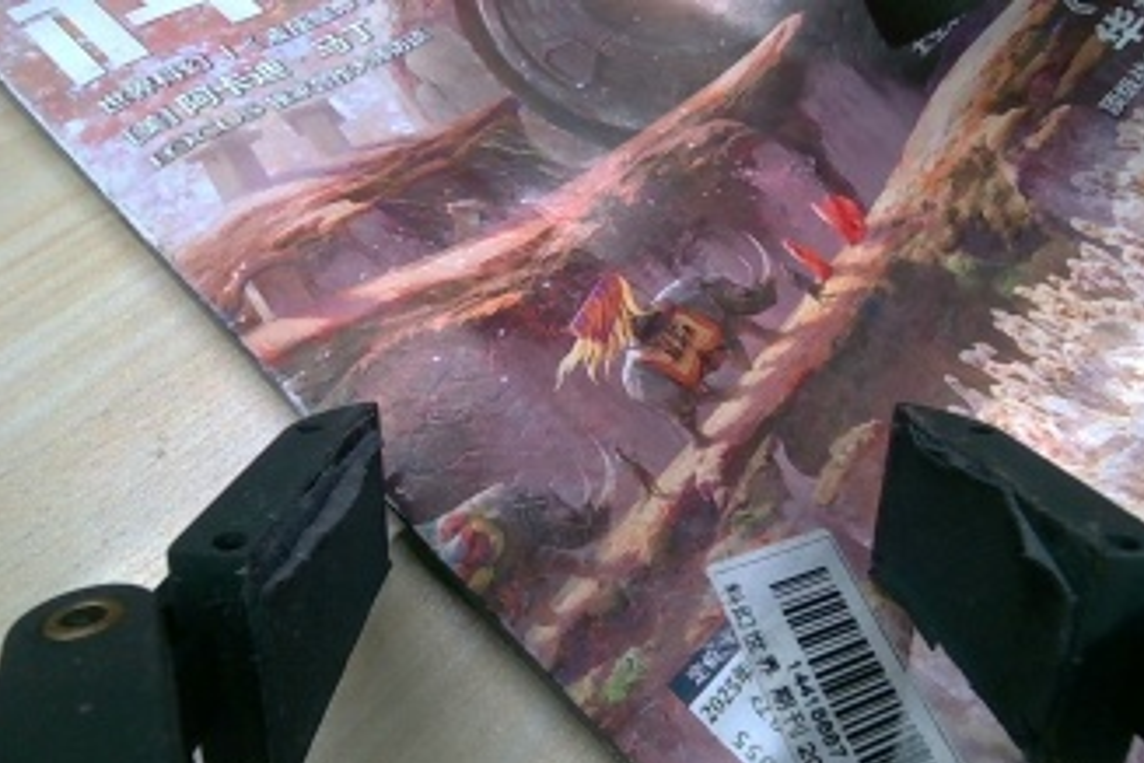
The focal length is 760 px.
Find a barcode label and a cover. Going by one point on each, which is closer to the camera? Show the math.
Barcode label: pixel (876, 761), depth ≈ 9.8 cm
Cover: pixel (627, 232), depth ≈ 14.2 cm
Compare the depths: 9.8 < 14.2
Closer to the camera: barcode label
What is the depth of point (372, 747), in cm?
9.5
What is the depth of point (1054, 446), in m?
0.111
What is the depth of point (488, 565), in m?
0.108
